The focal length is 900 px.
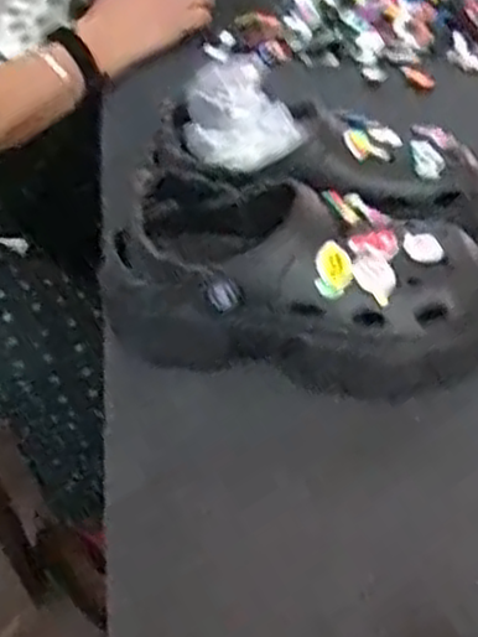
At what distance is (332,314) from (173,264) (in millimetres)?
100

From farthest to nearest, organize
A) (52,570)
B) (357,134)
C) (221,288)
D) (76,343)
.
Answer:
(52,570), (76,343), (357,134), (221,288)

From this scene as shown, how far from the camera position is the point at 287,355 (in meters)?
0.56

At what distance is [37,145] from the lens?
86.6 cm

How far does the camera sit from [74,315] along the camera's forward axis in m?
0.87

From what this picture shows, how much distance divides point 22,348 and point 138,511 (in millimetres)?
330

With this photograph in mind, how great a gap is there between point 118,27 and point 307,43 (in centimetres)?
18.4

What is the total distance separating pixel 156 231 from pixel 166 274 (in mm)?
31

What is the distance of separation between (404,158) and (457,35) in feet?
1.07

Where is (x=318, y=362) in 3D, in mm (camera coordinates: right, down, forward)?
(50, 27, 556)

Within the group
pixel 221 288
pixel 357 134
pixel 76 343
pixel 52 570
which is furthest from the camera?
pixel 52 570

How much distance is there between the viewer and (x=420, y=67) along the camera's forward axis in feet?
2.86

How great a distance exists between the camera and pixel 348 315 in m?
0.54

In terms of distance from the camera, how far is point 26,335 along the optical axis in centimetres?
87.8

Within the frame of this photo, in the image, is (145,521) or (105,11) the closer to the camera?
(145,521)

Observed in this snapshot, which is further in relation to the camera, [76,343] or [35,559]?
[35,559]

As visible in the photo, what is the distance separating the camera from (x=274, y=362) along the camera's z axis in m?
0.56

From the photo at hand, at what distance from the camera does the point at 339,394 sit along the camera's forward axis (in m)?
0.56

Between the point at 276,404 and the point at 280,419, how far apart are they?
0.033ft

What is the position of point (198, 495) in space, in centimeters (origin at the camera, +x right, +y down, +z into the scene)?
(-2.7, 11.6, 58.4)

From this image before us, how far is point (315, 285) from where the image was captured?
53.1cm

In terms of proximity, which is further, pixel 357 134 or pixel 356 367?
pixel 357 134

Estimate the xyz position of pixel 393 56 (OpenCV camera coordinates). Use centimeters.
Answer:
(14.8, -25.0, 88.1)
